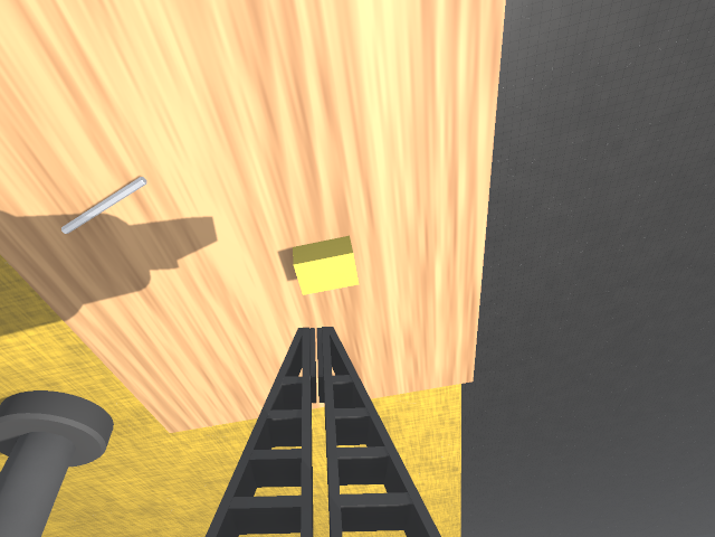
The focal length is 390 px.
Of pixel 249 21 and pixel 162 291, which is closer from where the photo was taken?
pixel 249 21

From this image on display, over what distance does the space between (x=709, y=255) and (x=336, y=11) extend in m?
1.65

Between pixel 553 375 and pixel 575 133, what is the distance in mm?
1084

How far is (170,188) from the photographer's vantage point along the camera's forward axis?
19.3cm

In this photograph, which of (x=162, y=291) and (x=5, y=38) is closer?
(x=5, y=38)

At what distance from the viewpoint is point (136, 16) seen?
0.14 m

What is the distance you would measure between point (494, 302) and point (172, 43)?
1.35 m

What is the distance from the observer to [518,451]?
7.169ft

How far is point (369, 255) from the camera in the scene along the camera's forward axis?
24.2 cm

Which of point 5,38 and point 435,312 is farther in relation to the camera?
point 435,312

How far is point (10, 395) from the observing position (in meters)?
0.28

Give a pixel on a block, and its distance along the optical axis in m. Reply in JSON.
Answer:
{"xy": [325, 265], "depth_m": 0.221}

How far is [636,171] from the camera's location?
1.12 meters

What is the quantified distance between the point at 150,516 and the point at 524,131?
41.56 inches

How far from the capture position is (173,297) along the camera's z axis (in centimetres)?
24.0

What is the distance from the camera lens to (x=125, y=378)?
28.6 centimetres

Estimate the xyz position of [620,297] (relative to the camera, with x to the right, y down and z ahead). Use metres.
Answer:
(0.885, 0.097, 1.450)

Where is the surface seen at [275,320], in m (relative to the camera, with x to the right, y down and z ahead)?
(-0.058, 0.036, 0.267)
